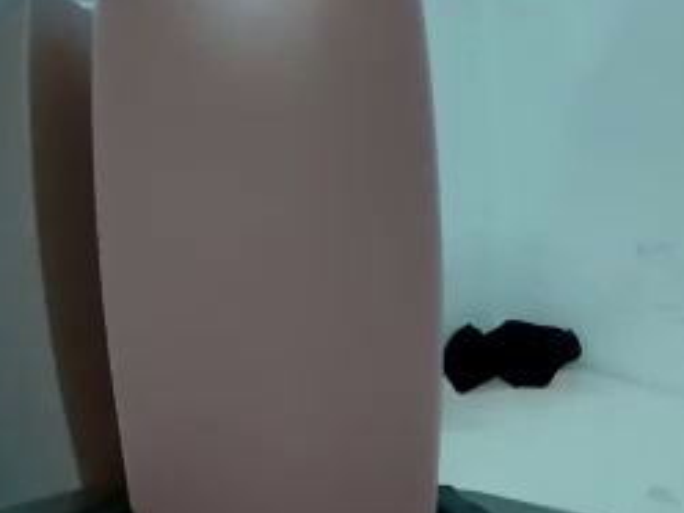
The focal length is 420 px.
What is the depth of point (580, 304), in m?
0.605
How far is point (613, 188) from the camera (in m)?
0.529
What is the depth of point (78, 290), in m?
0.106
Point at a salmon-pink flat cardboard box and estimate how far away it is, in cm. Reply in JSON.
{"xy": [268, 268], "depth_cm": 5.9}
